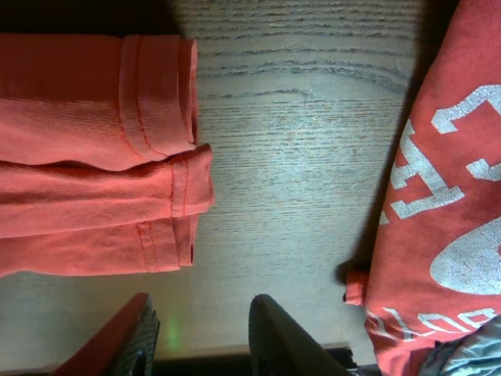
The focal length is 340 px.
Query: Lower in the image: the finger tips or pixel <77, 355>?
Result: pixel <77, 355>
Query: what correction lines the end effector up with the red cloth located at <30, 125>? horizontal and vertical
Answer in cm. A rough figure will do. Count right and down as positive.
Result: -6, -4
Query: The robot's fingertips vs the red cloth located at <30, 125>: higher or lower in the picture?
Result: lower
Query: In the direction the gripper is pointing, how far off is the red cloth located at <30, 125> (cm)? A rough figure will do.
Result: 4
